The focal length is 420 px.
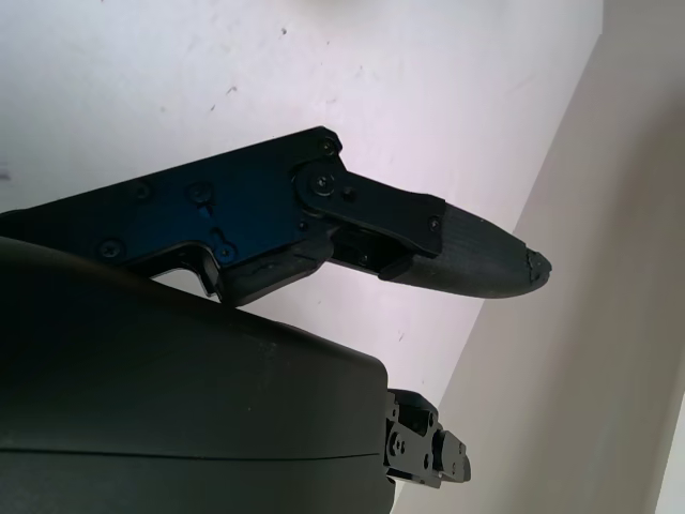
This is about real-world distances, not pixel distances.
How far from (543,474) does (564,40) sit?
647 millimetres

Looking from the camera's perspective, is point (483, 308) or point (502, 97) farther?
point (483, 308)

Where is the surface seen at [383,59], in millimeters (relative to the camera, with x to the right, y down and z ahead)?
(24, -149, 314)

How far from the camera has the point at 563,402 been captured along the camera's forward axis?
58.3 cm

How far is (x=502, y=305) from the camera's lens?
65.6 centimetres

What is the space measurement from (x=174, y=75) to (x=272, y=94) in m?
0.06

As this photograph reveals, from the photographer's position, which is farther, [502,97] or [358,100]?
[502,97]

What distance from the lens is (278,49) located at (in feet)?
0.78

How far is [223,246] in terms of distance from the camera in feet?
0.26

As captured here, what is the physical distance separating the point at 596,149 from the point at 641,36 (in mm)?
242

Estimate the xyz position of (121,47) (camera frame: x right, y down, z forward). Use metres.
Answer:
(-0.095, -0.087, 0.173)

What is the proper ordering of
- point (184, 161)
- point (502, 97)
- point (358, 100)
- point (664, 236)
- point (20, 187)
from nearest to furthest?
point (20, 187) → point (184, 161) → point (358, 100) → point (502, 97) → point (664, 236)

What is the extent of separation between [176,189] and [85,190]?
0.13m

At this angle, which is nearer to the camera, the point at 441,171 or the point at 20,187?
the point at 20,187

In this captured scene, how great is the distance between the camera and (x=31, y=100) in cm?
15.3

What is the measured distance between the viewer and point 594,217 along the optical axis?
0.66 m

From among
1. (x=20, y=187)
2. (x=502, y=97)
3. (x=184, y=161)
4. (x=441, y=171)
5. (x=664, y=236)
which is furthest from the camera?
(x=664, y=236)

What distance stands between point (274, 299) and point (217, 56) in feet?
0.49

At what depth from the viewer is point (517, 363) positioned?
621 millimetres

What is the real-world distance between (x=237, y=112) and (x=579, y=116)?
0.70 metres

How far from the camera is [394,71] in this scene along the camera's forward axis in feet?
1.08

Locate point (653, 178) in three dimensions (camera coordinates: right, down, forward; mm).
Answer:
(470, -124, 648)

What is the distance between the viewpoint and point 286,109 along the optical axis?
0.824 ft
